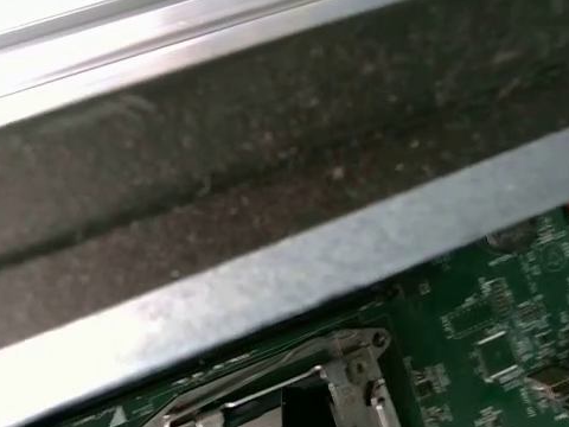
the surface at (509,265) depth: 20 cm
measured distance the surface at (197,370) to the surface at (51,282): 16 cm
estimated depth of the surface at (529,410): 20 cm
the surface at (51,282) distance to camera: 3 cm
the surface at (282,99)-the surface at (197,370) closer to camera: the surface at (282,99)
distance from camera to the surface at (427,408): 19 cm
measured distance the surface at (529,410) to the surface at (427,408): 5 cm
